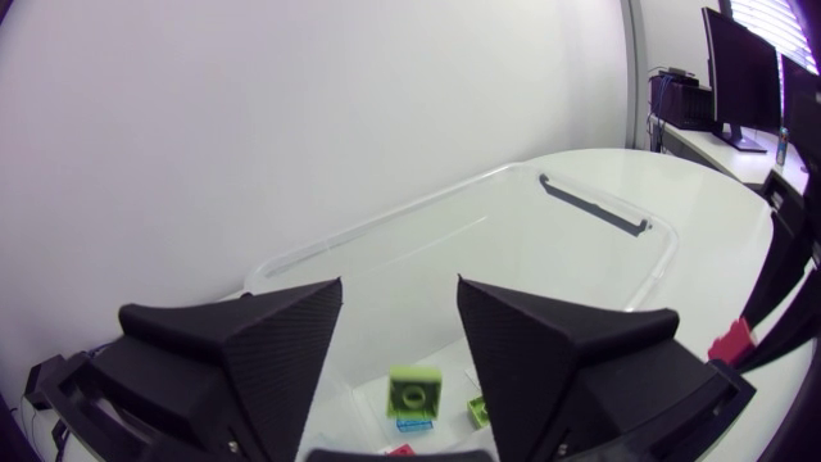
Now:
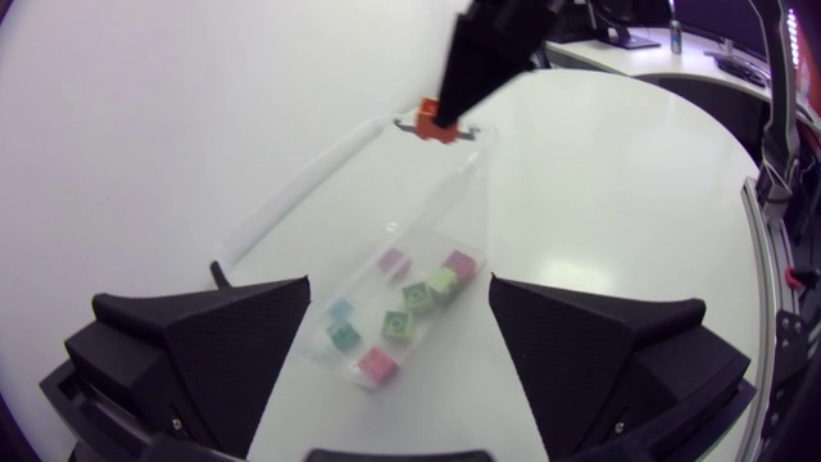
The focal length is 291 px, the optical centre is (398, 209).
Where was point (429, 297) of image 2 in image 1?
hidden
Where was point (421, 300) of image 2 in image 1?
hidden
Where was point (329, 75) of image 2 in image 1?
[451, 94]
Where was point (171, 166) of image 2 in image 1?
[244, 138]
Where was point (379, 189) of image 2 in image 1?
[492, 254]
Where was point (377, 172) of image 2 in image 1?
[498, 233]
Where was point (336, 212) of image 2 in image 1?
[434, 270]
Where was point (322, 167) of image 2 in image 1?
[436, 208]
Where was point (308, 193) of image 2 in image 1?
[408, 236]
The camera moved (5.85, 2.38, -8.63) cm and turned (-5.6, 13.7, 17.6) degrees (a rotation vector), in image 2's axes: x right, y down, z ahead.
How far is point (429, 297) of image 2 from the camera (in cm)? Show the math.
Match in image 1: hidden, so can't triangulate
Depth by eye ~ 28.1 cm
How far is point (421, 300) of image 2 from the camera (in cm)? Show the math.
Match in image 1: hidden, so can't triangulate
Depth by eye ~ 27.2 cm
